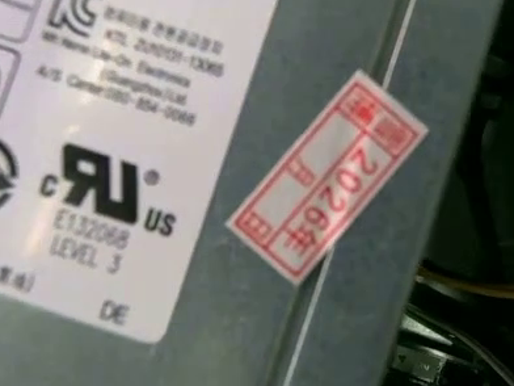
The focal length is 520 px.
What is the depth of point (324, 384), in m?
0.038
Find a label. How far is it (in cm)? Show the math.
Position in the image: (349, 152)
Endpoints: (261, 256), (394, 100)
Span in the image = sqrt((394 - 261)^2 + (256 - 100)^2) = 205 px
Physical span: about 1.5 cm
Distance = focal length * physical span / span in the image = 520 * 1.5 / 205 = 3.8 cm
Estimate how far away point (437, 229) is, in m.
0.190
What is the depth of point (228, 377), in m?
0.037
